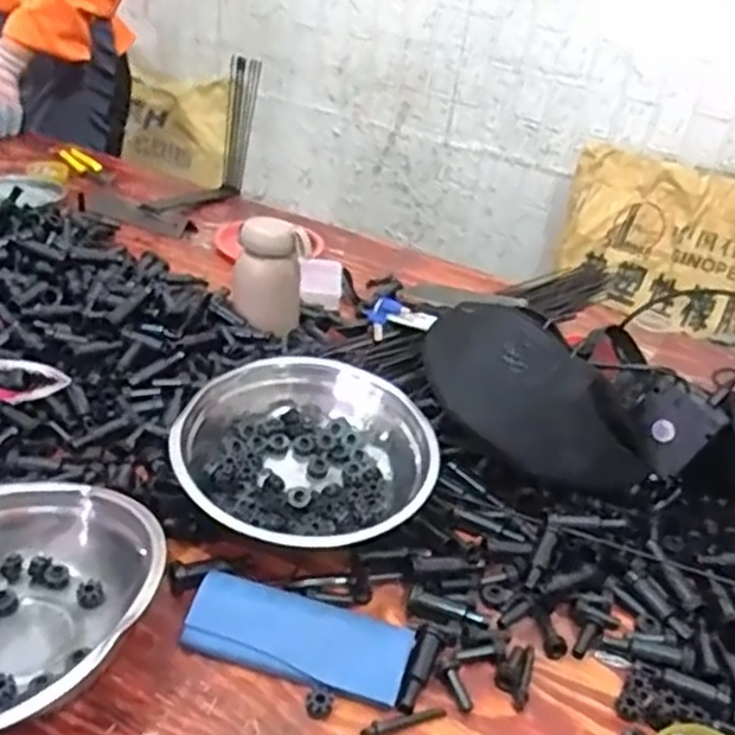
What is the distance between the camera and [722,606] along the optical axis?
63.1cm

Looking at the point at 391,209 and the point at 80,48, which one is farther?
the point at 391,209

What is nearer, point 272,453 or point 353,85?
point 272,453

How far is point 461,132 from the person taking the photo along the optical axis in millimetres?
2010

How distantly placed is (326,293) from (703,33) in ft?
3.79

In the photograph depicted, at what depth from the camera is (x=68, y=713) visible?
527 mm

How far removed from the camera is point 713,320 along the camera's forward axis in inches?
65.50

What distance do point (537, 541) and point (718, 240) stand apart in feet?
3.90

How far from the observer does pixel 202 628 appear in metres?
0.57

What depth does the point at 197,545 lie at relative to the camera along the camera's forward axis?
0.67 m

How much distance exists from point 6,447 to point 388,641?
15.29 inches

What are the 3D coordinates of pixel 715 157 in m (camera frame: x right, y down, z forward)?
(0.775, -0.469, 1.749)

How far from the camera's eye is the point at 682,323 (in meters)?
1.69

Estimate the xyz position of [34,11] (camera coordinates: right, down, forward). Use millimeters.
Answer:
(-639, -685, 1508)

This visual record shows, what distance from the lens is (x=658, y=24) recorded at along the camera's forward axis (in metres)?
1.70

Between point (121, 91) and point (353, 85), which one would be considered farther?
point (353, 85)

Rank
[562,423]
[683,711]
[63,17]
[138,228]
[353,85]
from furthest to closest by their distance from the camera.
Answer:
1. [353,85]
2. [63,17]
3. [138,228]
4. [562,423]
5. [683,711]

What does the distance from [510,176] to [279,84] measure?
28.37 inches

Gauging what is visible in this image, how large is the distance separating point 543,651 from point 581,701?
4.5 centimetres

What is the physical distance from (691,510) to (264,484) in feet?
1.34

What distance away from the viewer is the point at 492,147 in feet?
6.53

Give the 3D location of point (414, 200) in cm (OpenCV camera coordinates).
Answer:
(12.9, -45.9, 216.2)

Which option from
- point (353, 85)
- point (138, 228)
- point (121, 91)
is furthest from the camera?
point (353, 85)
